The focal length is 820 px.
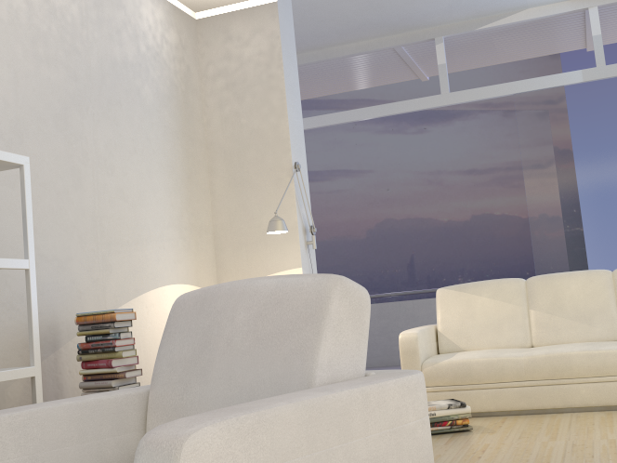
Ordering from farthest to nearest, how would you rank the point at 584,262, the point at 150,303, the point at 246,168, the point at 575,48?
the point at 575,48 > the point at 584,262 > the point at 246,168 > the point at 150,303

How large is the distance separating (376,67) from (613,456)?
6635mm

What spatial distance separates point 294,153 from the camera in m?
6.36

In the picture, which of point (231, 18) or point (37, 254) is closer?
point (37, 254)

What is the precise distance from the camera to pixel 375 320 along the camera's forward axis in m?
9.80

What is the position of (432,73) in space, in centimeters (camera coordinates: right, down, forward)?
(152, -193, 1008)

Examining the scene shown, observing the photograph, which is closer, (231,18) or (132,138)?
(132,138)

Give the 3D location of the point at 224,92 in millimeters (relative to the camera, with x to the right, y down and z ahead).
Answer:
(-667, -1103, 6522)

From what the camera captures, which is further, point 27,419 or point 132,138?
point 132,138

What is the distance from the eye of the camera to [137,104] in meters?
5.58

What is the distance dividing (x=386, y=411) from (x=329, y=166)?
11582 mm

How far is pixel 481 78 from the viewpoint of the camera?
598 inches

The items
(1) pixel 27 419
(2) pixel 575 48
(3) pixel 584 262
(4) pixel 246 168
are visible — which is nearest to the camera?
(1) pixel 27 419

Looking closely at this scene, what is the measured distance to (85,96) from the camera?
5.00 m

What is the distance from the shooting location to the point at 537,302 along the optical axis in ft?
18.7

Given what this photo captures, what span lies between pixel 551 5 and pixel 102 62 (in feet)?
16.3

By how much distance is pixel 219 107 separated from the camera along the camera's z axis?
6529mm

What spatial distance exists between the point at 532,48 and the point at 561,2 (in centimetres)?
123

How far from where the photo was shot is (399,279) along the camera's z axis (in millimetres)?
13599

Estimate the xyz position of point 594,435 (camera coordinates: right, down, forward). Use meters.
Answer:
(1.44, 1.03, 4.19)

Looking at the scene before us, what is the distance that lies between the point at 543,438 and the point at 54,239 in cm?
281

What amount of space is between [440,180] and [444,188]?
0.14 m

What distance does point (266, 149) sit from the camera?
6.37 m
